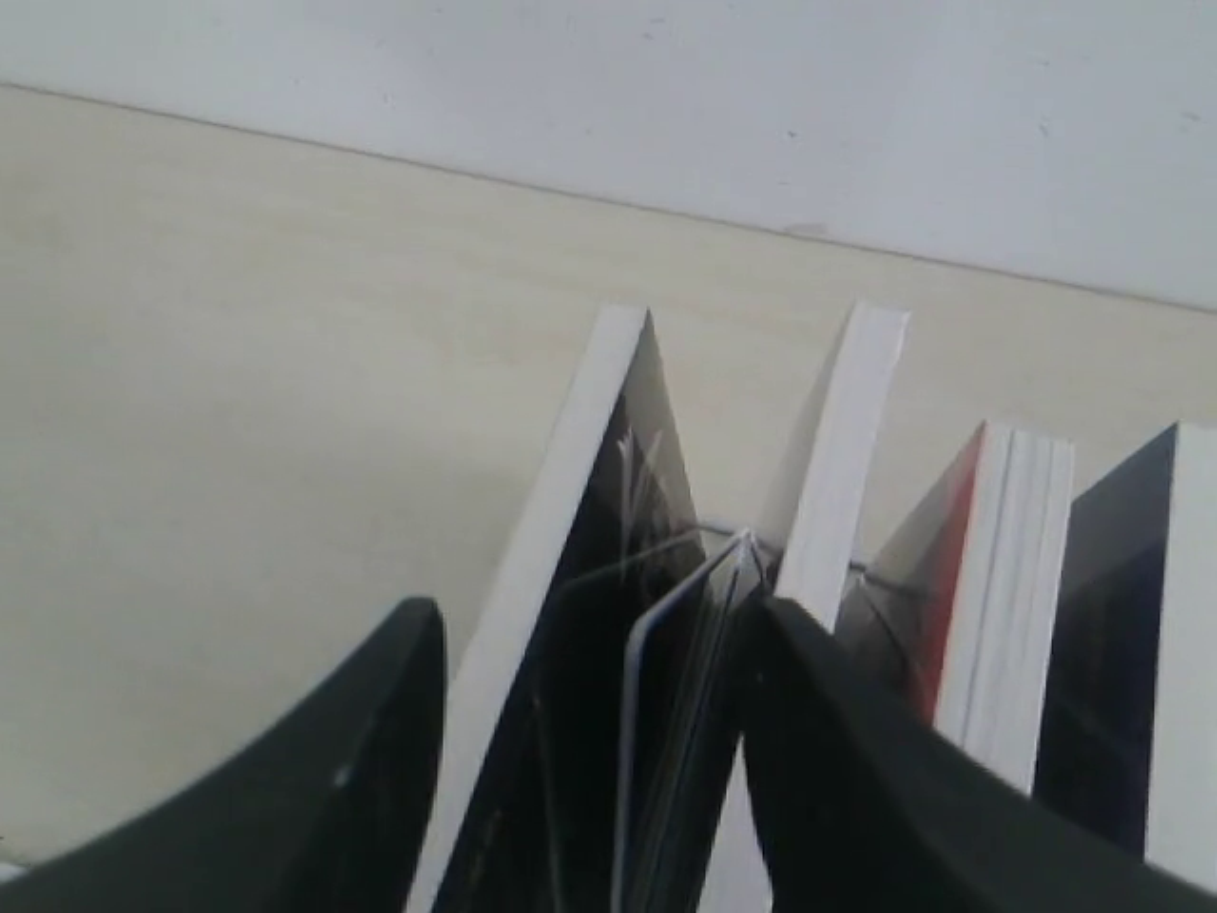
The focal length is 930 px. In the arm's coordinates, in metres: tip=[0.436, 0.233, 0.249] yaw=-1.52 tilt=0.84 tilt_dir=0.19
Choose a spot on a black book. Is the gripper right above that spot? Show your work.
Black book: at (571, 721)
Going straight down, the gripper lands at: (693, 816)
Gap right in the picture: about -0.019 m
Gap up in the picture: about 0.007 m
Picture right, in the arm's axes = (cos(yaw), sin(yaw)) = (cos(-1.52), sin(-1.52)) = (0.051, -0.999)
Picture up, in the arm's axes = (-sin(yaw), cos(yaw)) = (0.999, 0.051)
Move = gap right * picture right + gap up * picture up = -0.019 * (0.051, -0.999) + 0.007 * (0.999, 0.051) = (0.006, 0.019) m
Goal = tip + move = (0.436, 0.233) + (0.006, 0.019) = (0.442, 0.252) m
Length of the move = sqrt(0.006^2 + 0.019^2) = 0.01992 m
Lined up (within 0.02 m)? 0.01992 < 0.02, so yes
